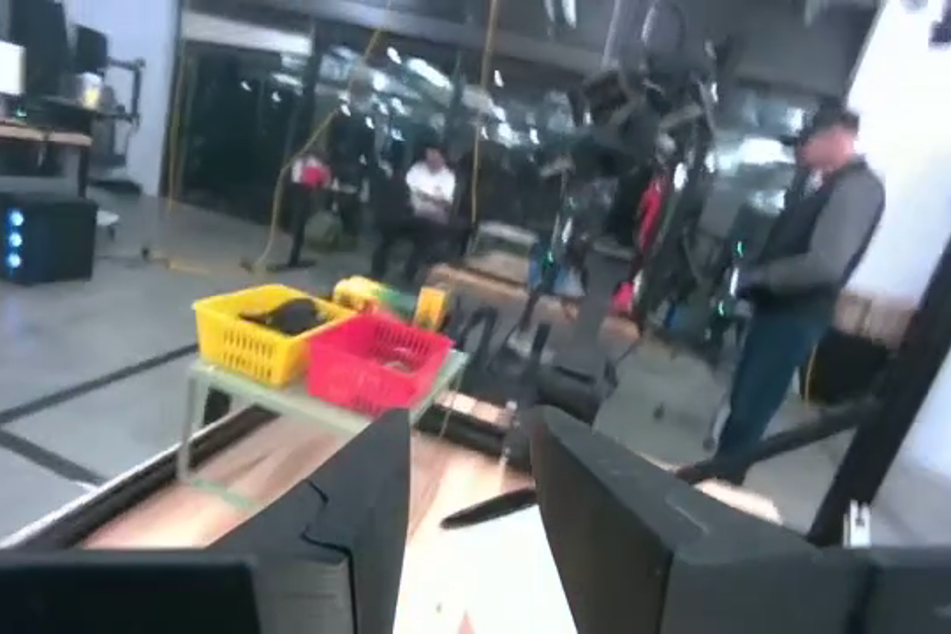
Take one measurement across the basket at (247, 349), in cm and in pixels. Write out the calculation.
Real size ≈ 11.5 cm
Edges: (194, 304), (306, 347)
Size in pixels = √((306 − 194)² + (347 − 304)²) = 120 px
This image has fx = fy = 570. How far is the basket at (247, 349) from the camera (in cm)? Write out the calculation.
Distance from the camera = focal length × real size / size in pixels = 570 × 11.5 / 120 = 54.6 cm
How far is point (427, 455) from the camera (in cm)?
75.7
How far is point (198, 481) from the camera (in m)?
0.593
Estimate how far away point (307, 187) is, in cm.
470.9
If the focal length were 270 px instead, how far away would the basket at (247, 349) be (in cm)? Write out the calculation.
Distance from the camera = focal length × real size / size in pixels = 270 × 11.5 / 120 = 25.9 cm
